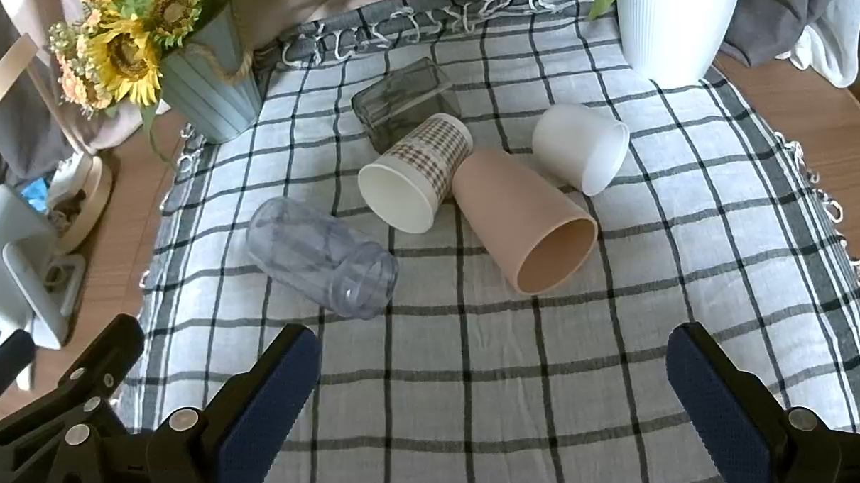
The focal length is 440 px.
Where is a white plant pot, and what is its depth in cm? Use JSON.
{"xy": [672, 11], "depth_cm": 37.2}
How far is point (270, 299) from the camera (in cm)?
35.3
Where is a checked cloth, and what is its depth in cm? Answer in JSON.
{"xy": [479, 430], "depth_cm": 27.5}
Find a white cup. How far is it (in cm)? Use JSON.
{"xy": [578, 142], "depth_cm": 34.1}
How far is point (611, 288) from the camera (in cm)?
32.6
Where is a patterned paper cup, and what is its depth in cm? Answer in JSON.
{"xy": [405, 187], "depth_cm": 33.4}
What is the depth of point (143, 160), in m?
0.518
